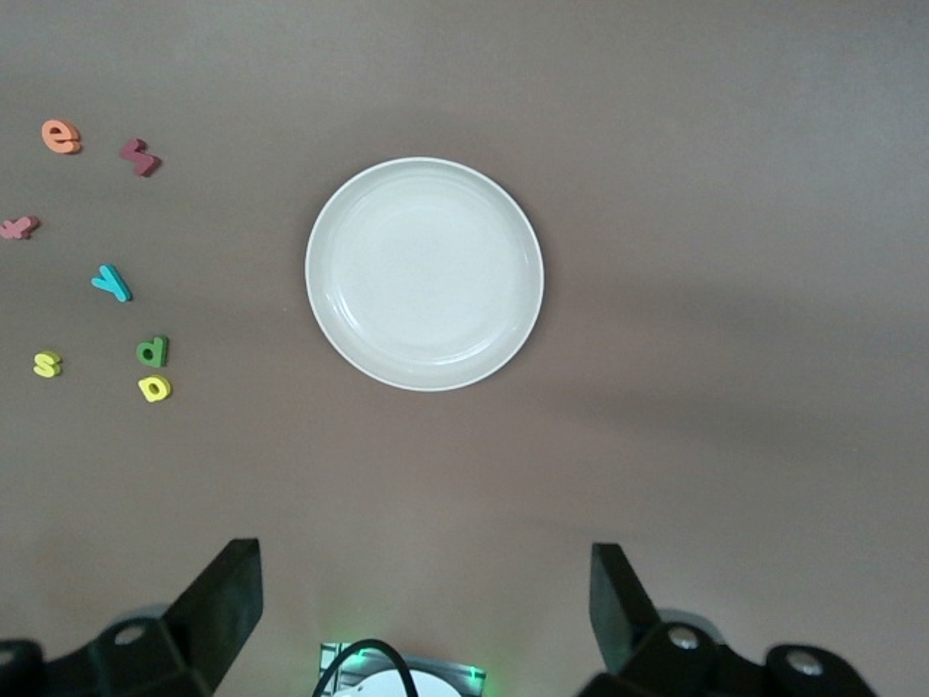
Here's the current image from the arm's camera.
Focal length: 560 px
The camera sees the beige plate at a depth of forty-nine centimetres.
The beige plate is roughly twenty centimetres across.
